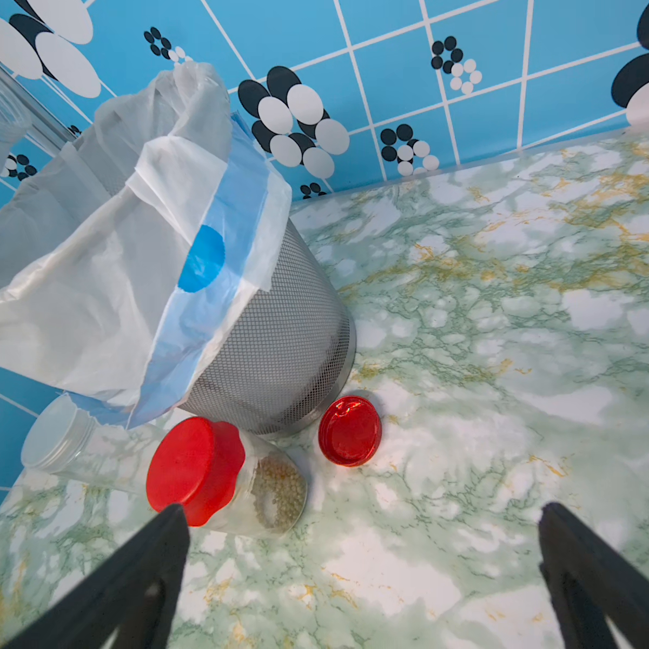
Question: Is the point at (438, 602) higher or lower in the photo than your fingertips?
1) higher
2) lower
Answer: 2)

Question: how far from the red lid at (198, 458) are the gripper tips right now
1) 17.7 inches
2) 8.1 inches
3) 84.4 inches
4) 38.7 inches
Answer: 2)

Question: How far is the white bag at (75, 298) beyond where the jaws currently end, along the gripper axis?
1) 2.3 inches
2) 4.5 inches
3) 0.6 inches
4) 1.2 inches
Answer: 2)

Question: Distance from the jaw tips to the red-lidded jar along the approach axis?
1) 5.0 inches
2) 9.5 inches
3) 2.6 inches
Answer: 1)

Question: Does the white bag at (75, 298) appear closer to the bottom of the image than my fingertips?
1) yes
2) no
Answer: 2)

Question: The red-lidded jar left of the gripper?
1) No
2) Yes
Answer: 2)

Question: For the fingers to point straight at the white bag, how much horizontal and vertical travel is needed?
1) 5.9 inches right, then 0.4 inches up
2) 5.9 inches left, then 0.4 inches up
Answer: 2)

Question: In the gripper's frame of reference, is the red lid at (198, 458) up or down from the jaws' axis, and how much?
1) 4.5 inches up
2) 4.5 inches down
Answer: 2)

